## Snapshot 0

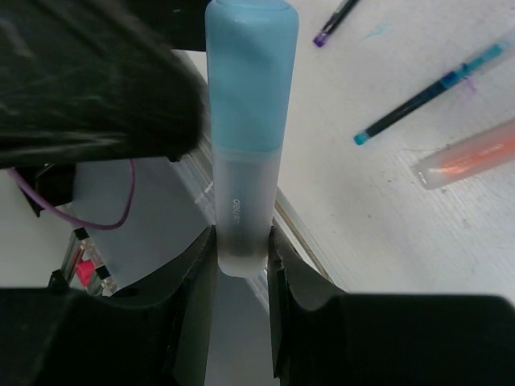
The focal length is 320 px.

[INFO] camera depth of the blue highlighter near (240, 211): 0.120 meters.
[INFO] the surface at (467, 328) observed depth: 0.032 meters.
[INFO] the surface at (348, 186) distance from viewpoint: 0.295 meters.
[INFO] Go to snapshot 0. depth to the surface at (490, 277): 0.240 meters.
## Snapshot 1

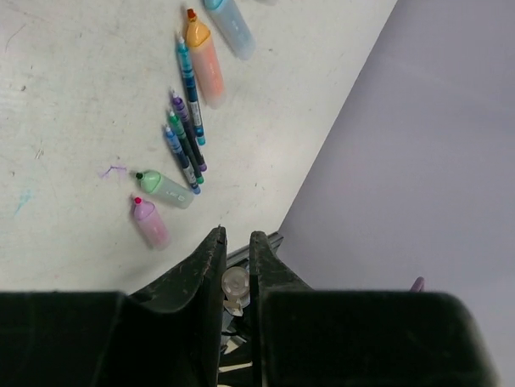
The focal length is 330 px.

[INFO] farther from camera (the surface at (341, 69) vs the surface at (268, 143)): The surface at (341, 69).
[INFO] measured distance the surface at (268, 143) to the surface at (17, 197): 0.359 meters.
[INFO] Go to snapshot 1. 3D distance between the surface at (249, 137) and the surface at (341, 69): 0.283 meters.
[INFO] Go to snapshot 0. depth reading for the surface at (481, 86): 0.211 meters.
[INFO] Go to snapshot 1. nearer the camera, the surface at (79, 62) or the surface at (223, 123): The surface at (79, 62).
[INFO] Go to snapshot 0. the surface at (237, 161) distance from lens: 0.102 meters.
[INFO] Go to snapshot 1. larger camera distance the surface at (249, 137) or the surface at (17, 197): The surface at (249, 137).
